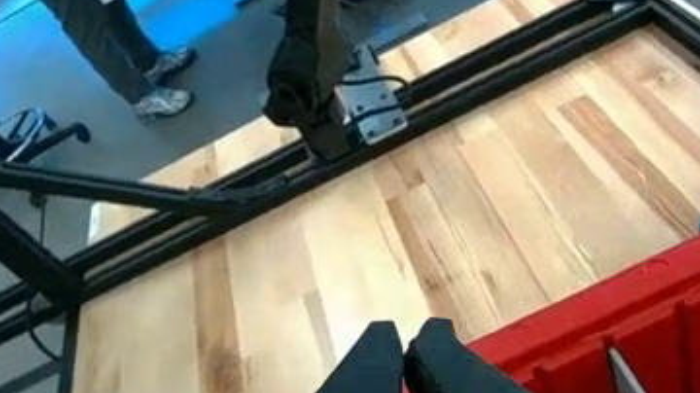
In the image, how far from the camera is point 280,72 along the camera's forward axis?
0.620 metres

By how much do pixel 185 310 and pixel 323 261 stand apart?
0.163m

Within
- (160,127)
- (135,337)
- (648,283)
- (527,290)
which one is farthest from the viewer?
(160,127)

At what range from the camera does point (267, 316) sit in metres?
0.619

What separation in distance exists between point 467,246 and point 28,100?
355.6cm

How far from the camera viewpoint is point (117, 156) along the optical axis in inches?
107.35

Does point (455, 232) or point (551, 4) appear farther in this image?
point (551, 4)

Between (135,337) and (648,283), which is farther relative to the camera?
(135,337)

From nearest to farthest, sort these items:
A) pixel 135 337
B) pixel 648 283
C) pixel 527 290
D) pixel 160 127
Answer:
pixel 648 283 → pixel 527 290 → pixel 135 337 → pixel 160 127

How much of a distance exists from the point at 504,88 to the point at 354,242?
23.8 cm

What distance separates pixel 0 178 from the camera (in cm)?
63.4

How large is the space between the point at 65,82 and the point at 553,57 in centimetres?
335.3

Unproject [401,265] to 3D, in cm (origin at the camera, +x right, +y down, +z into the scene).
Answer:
(4.9, 6.6, 59.5)

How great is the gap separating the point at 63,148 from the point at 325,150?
262.5 centimetres

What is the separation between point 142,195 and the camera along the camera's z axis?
2.270 ft

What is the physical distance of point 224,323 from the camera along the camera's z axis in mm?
634

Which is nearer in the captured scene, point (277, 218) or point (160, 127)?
point (277, 218)

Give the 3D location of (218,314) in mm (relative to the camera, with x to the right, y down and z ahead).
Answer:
(-136, 122, 648)

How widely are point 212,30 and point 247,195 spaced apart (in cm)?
267.4

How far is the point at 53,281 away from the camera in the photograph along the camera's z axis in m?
0.724

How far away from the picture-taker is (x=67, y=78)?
3525mm

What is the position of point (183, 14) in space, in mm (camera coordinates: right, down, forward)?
(-874, -950, 3394)

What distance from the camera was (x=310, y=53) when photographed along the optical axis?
59.4cm
